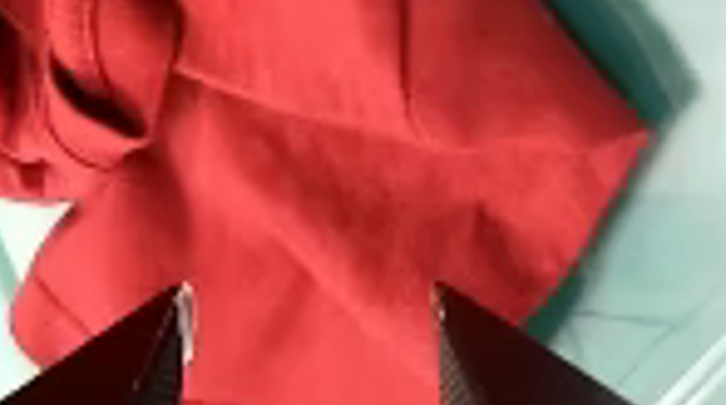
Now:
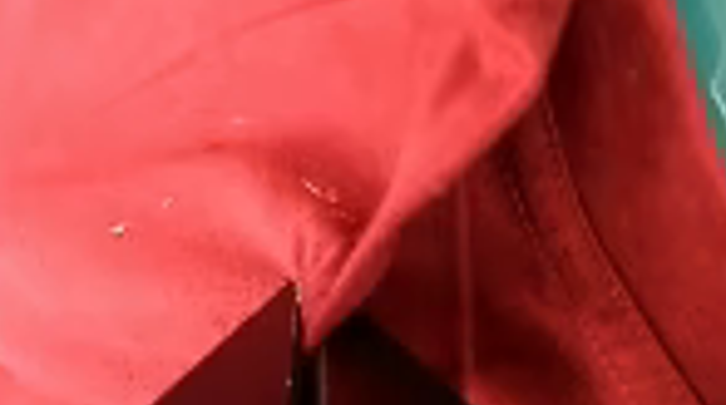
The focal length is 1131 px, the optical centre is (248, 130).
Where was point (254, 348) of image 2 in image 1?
on the gripper
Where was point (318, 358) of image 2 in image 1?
on the gripper
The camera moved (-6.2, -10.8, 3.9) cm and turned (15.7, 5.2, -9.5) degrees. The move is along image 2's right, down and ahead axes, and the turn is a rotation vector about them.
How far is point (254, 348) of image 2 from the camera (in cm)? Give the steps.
Same point in image 1: it moves with the camera, so can't triangulate
Estimated depth ≈ 14.0 cm
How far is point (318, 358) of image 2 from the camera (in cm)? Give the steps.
Same point in image 1: it moves with the camera, so can't triangulate
Estimated depth ≈ 14.6 cm
